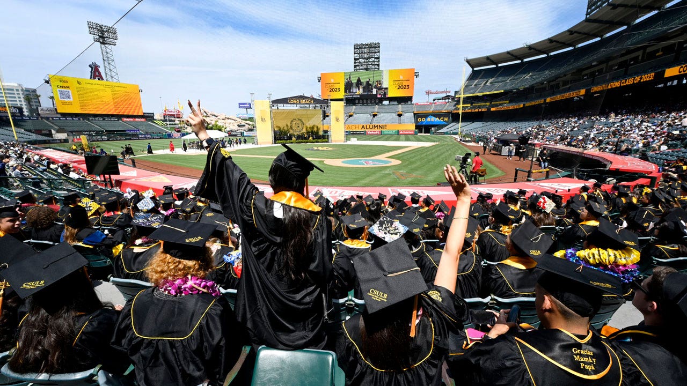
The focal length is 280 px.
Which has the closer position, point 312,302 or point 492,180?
point 312,302

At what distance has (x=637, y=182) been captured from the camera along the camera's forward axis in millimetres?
14453

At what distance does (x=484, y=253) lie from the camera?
5027 millimetres

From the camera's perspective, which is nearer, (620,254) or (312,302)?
(312,302)

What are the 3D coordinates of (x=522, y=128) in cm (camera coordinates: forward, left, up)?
(5044, -3261, 1178)

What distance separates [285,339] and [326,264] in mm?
863

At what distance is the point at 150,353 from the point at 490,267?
383 centimetres

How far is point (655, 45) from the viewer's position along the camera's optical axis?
3306cm

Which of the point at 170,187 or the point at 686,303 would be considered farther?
the point at 170,187

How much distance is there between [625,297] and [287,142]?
5347 centimetres

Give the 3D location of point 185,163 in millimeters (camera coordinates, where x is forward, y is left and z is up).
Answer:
(26062, 14831, 2754)

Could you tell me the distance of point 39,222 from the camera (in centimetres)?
534

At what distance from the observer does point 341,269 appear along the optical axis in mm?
3818

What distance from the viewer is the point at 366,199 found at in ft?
41.0

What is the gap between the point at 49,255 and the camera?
2150 mm

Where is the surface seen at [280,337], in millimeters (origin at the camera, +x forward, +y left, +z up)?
(2723, 615, -1423)

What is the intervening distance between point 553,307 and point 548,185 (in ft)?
54.7

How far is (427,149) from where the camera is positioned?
36.0 metres

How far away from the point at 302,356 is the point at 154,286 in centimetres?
136

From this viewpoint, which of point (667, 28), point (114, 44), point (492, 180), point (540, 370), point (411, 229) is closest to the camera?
point (540, 370)

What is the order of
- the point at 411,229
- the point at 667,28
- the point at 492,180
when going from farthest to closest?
the point at 667,28, the point at 492,180, the point at 411,229

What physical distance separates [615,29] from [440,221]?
201 ft

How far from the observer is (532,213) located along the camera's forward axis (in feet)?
23.0
